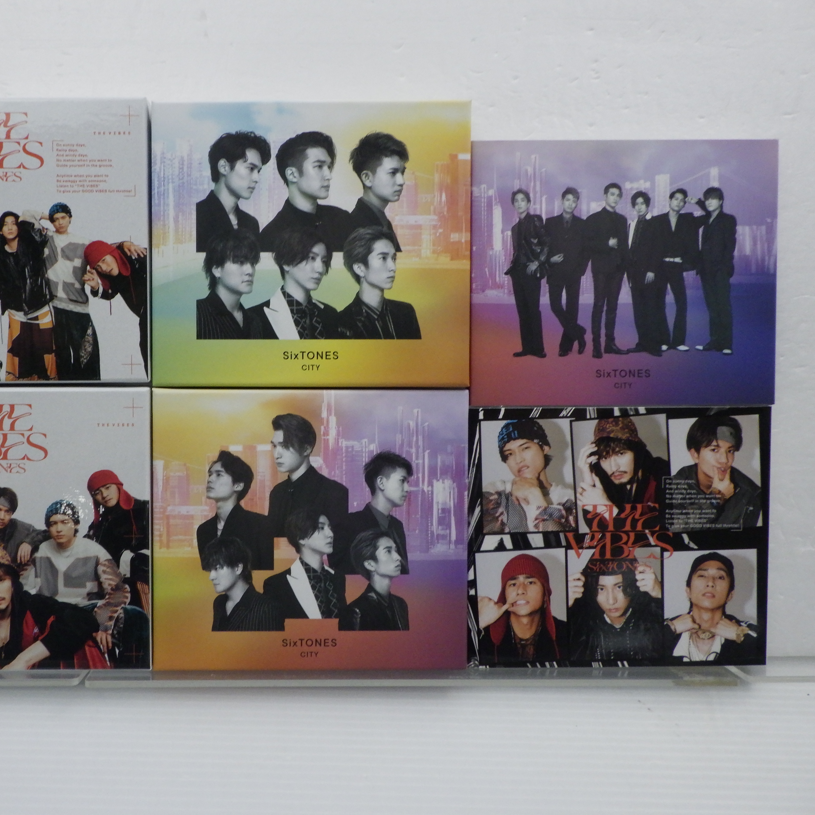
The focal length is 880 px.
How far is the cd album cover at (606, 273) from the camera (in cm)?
42.0
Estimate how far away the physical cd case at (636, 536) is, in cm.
42.4
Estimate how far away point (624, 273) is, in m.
0.413
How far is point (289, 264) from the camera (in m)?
0.409
